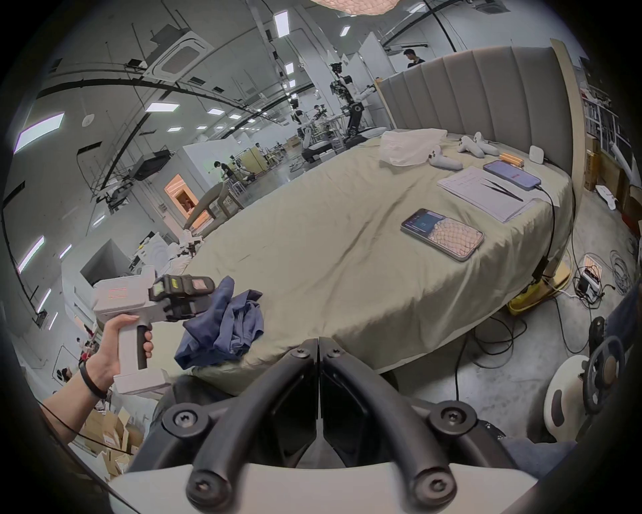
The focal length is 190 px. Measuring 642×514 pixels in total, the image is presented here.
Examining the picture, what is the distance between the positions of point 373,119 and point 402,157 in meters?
4.156

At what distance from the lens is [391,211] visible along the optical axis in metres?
0.404

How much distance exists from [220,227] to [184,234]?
0.286m

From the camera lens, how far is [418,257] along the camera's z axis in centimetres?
28.3

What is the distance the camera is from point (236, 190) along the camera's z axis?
626.5cm

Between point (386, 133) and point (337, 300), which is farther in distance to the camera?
point (386, 133)

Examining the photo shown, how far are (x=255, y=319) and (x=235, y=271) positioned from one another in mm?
268

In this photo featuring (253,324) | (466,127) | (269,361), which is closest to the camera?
(269,361)

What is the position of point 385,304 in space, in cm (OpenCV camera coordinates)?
(9.1, 6.7, 25.6)

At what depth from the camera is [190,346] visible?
0.934ft

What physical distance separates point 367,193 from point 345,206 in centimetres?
7.6

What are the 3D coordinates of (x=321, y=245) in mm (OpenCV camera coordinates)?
(1, -29, 440)

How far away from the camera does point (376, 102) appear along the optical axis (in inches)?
111.57

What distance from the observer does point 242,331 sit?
31.9 cm

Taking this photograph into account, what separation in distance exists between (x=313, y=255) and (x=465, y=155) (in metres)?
0.581

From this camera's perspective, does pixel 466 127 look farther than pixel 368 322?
Yes

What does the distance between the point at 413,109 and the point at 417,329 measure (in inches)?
42.43

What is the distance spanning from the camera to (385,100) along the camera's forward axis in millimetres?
918

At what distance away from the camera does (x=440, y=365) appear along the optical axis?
0.500 meters

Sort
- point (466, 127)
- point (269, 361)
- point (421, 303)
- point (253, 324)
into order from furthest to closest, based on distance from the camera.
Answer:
point (466, 127), point (253, 324), point (269, 361), point (421, 303)

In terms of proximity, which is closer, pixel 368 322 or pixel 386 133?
pixel 368 322

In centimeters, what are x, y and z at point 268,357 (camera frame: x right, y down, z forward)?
(-8.7, 16.4, 27.9)

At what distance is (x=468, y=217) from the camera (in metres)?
0.278
